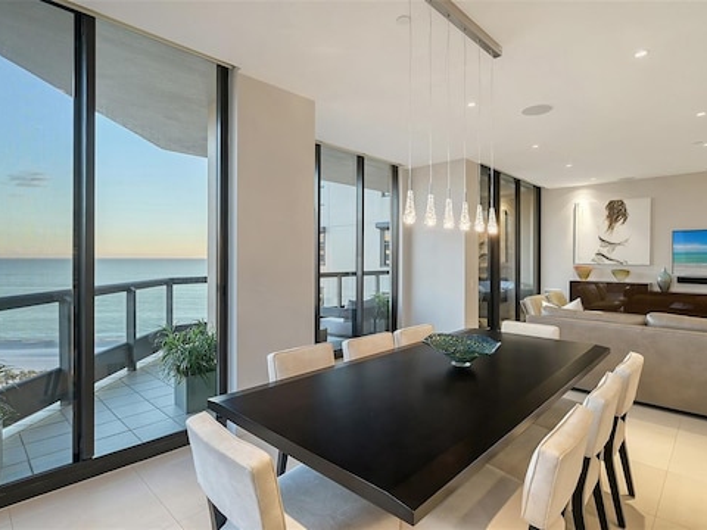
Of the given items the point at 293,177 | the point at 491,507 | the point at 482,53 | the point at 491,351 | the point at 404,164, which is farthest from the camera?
the point at 404,164

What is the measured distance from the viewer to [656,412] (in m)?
3.51

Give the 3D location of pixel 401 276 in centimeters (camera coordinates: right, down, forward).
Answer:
(76, 17, 613)

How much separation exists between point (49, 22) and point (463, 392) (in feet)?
10.4

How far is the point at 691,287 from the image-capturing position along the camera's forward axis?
6614 millimetres

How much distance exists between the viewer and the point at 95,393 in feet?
8.44

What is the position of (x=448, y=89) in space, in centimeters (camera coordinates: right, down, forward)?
(83, -153, 339)

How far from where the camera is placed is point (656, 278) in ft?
22.7

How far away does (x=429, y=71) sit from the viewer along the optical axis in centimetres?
306

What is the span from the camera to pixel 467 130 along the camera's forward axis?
176 inches

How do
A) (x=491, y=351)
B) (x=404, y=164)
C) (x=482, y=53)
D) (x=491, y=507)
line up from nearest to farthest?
1. (x=491, y=507)
2. (x=491, y=351)
3. (x=482, y=53)
4. (x=404, y=164)

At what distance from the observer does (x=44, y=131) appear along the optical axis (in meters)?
2.38

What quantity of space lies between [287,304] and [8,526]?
6.88ft

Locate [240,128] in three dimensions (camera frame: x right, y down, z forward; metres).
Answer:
(-0.89, -1.08, 3.11)

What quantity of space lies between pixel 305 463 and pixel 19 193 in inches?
91.2

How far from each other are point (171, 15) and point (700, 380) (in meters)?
4.89

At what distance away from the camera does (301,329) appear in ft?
11.6

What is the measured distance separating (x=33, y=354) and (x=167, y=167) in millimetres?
1468

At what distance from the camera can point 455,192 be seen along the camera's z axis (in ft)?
19.2

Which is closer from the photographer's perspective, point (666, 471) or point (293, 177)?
point (666, 471)

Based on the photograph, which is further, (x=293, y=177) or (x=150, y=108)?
(x=293, y=177)

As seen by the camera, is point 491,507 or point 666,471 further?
point 666,471

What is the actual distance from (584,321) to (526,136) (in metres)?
2.28
